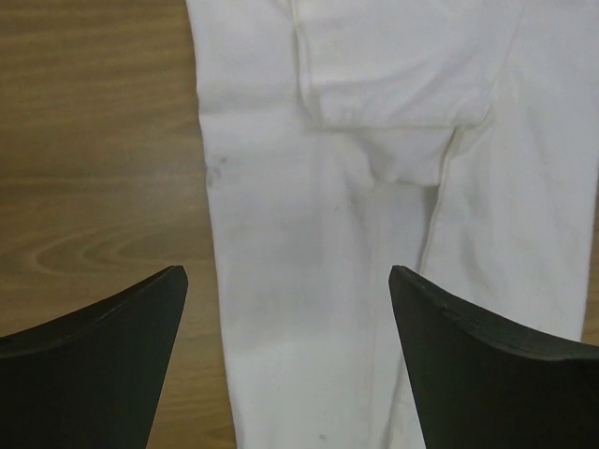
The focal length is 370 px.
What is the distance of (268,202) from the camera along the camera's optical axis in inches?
9.46

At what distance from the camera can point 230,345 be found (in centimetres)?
25.7

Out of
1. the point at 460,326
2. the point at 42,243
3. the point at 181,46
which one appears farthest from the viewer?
the point at 42,243

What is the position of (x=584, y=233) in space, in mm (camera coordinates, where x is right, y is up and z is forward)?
(194, -3, 249)

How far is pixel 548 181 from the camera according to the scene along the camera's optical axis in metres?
0.241

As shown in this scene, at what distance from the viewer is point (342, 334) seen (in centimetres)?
25.6

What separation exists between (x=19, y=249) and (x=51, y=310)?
4.8cm

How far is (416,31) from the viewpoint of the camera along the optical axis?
0.750ft

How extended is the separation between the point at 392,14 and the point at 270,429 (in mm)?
298

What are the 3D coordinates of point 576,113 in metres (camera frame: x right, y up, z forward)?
(0.178, 0.075, 0.236)

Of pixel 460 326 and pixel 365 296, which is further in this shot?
pixel 365 296

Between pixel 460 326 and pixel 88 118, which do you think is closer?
pixel 460 326

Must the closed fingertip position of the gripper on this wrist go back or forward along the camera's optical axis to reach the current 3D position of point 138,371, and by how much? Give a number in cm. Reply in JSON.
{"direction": "back", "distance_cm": 4.1}

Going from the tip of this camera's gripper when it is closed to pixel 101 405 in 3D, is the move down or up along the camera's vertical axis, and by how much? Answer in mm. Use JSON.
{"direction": "down", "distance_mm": 24}

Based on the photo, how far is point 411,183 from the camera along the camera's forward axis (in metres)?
0.238

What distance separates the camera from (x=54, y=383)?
0.237 ft

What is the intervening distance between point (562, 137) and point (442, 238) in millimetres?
102

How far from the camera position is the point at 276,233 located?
244mm

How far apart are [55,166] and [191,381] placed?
17.6 centimetres

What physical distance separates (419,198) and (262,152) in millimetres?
107

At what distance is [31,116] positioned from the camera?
235mm

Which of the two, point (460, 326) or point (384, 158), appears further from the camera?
point (384, 158)

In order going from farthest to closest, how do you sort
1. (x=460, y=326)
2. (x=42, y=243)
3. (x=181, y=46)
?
(x=42, y=243)
(x=181, y=46)
(x=460, y=326)

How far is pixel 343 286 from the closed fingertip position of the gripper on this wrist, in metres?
0.109

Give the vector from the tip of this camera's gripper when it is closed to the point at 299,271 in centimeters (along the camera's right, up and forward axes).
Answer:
(0.5, -1.0, 9.9)

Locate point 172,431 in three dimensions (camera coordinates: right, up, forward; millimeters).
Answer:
(-98, -153, 274)

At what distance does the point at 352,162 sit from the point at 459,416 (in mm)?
174
